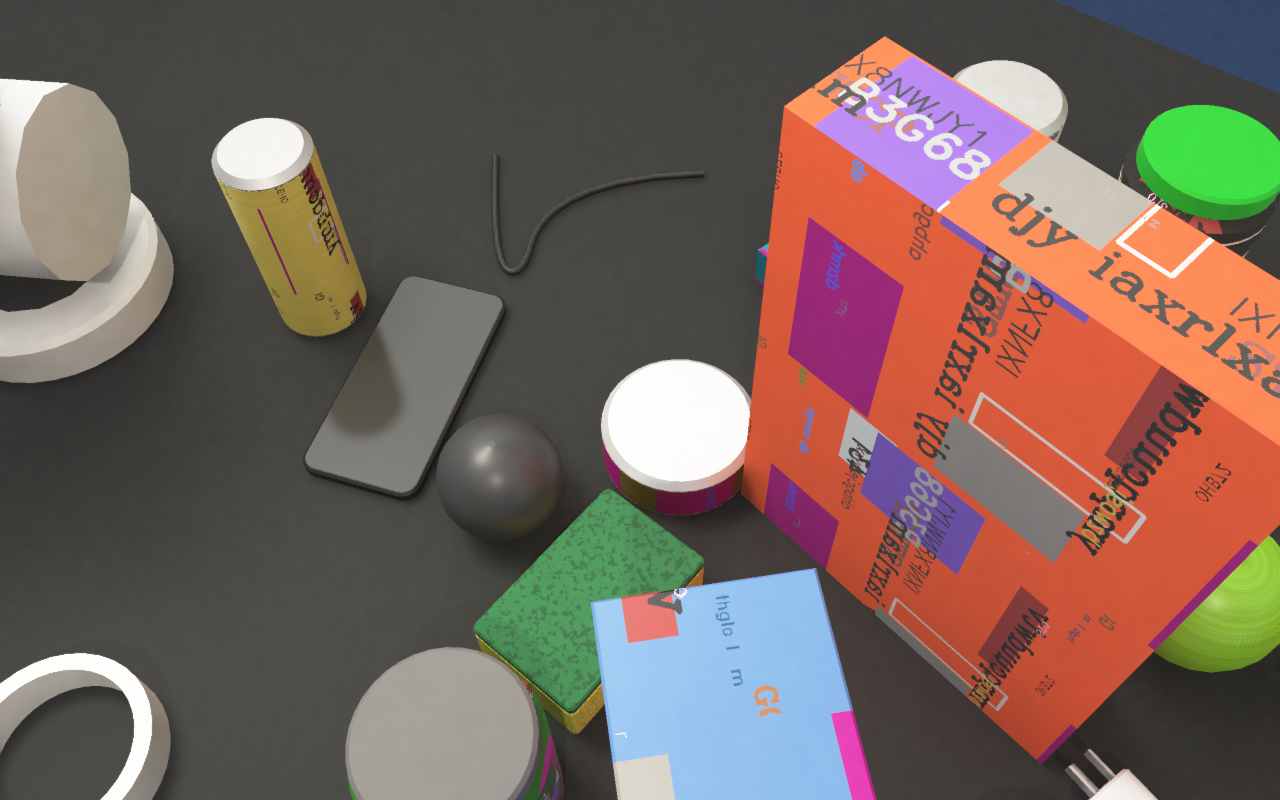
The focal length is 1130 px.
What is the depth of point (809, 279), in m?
0.44
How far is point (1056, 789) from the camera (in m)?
0.53
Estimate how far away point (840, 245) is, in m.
0.41
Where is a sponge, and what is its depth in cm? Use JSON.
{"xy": [561, 597], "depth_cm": 55.1}
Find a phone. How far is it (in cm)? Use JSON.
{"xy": [406, 388], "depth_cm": 65.6}
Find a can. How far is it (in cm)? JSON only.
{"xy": [291, 224], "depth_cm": 60.3}
